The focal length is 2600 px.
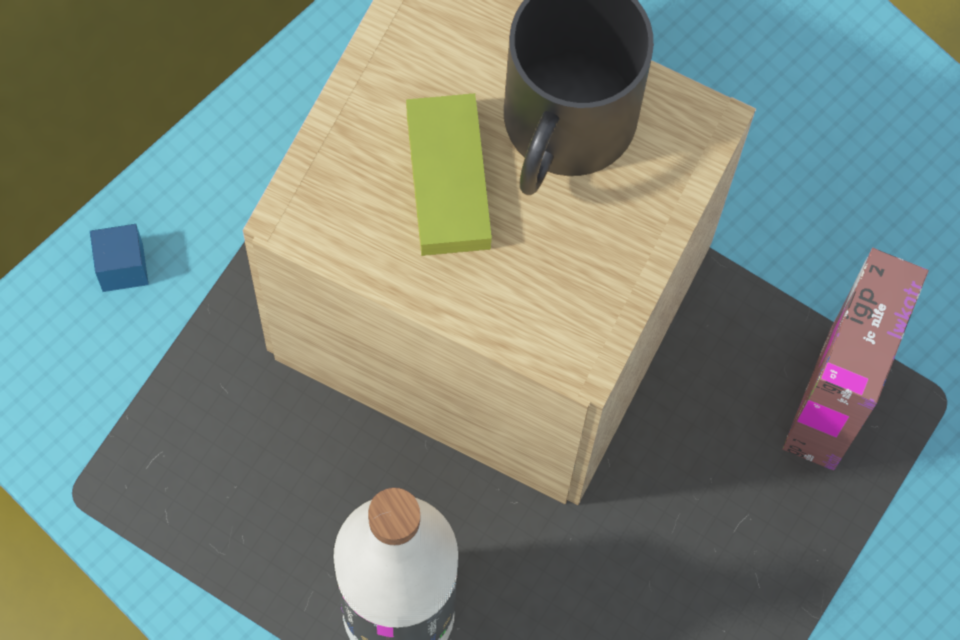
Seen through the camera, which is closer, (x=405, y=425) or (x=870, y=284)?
(x=870, y=284)

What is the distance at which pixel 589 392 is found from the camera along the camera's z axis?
154.9cm

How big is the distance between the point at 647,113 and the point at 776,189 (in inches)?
11.26

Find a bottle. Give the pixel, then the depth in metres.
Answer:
(396,570), 1.542 metres

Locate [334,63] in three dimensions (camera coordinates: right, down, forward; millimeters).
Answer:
(-106, -186, 1886)

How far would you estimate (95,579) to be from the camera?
1773 mm

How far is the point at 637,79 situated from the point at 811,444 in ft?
1.258

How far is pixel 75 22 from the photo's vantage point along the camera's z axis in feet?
7.028

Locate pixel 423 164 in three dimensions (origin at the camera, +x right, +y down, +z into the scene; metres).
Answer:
(-0.034, -0.094, 1.567)

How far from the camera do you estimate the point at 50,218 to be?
2.426m

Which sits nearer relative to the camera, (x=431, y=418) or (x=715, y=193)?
(x=715, y=193)

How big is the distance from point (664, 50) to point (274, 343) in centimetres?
36.7

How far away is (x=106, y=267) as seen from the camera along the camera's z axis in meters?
1.789

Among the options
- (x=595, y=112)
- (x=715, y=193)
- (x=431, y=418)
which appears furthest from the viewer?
(x=431, y=418)

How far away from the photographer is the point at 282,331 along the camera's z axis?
1.737 metres

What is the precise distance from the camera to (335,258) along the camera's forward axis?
61.86 inches

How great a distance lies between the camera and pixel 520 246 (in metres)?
1.576

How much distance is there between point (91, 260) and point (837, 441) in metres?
0.539
